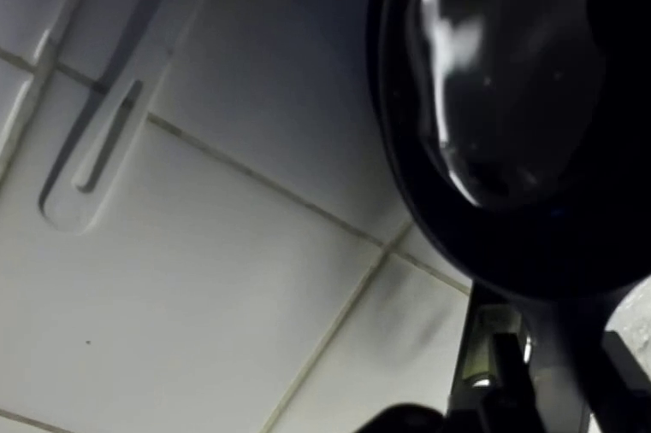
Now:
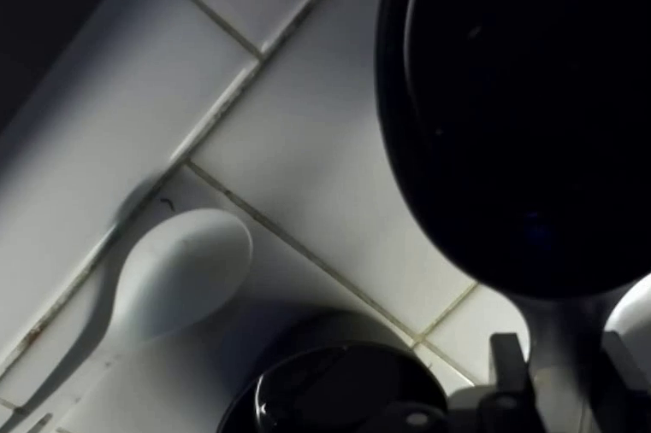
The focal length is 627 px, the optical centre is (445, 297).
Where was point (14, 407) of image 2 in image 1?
[94, 86]
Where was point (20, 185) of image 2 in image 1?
out of view
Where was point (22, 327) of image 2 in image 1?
out of view
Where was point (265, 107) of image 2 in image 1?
out of view
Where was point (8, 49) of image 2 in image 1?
out of view
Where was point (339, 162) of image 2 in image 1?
out of view
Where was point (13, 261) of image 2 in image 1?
out of view
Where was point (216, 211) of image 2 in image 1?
out of view
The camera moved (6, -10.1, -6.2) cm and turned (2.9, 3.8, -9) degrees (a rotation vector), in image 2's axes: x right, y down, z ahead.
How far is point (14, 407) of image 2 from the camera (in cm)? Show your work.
In image 1: (94, 86)
Lens distortion: small
Without the rotation = (94, 86) rotated by (-2.9, -3.8, 9) degrees = (81, 57)
Shift in y = 57 − 407 = -350 px
Pixels from centre = 57 − 297 = -240 px
Depth = (focal length × move down − pixels from centre × move ahead) ÷ shift = (627 × (-10.1) − (-240) × (-6.2)) ÷ (-350) = (-6332.7 − 1488) ÷ (-350) = -7820.7 ÷ (-350) = 22.3 cm
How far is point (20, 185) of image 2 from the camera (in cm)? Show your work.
In image 1: out of view, so can't triangulate
Depth by eye ≈ 19.1 cm
